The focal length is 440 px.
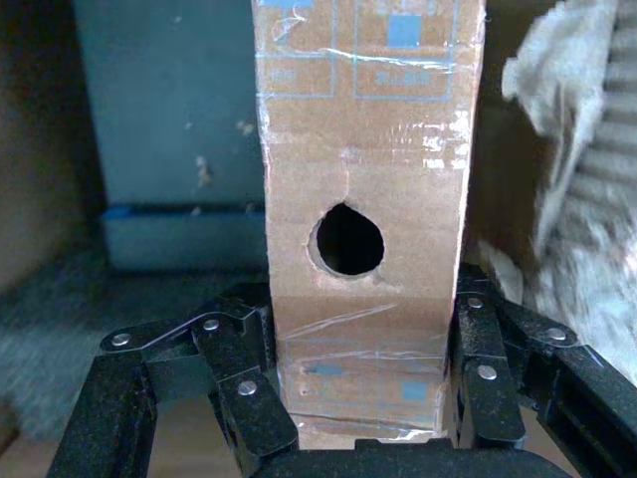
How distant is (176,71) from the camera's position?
0.294 metres

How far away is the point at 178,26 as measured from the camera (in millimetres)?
284

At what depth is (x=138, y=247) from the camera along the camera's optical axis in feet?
1.064

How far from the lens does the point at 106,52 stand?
297 millimetres

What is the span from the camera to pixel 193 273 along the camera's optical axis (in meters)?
0.329

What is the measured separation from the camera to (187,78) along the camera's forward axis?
0.295 m

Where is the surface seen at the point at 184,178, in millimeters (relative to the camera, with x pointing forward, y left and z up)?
(320, 95, 43)

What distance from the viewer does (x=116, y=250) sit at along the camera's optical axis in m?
0.325

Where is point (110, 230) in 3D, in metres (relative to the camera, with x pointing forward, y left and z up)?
(0.322, 0.148, 0.006)

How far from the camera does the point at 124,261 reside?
0.327m

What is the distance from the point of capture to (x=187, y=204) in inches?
12.88

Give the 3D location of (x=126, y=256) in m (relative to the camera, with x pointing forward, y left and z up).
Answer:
(0.326, 0.138, -0.013)
